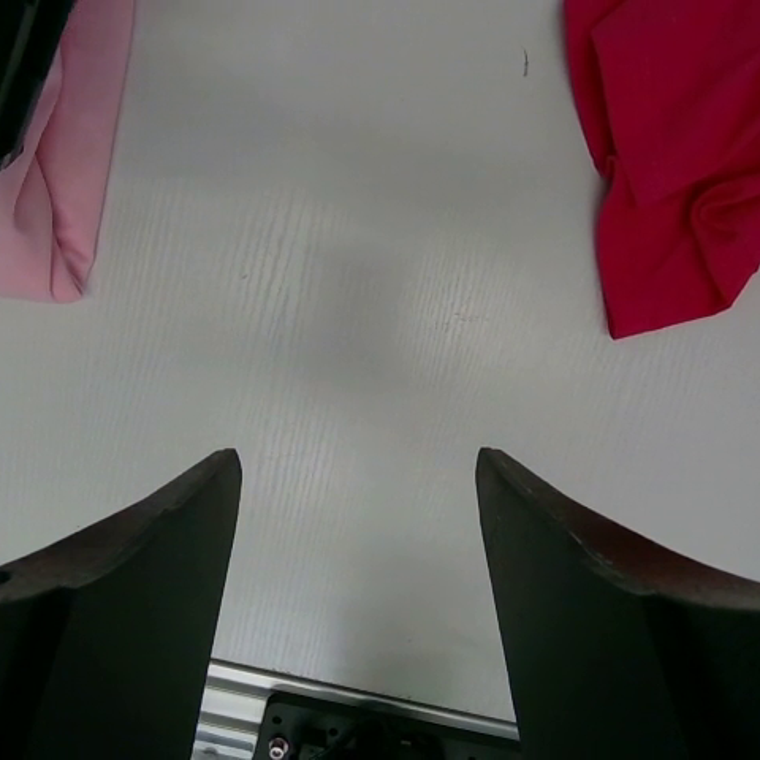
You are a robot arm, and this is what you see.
The off-center distance of the pink cloth located at 13,233 from the gripper centerline is 7 in to the left.
The distance from the fingertips to the red cloth located at 724,106 is 12 in.
Along where the gripper points, the separation between its tips and the pink cloth located at 13,233 is 7 in.
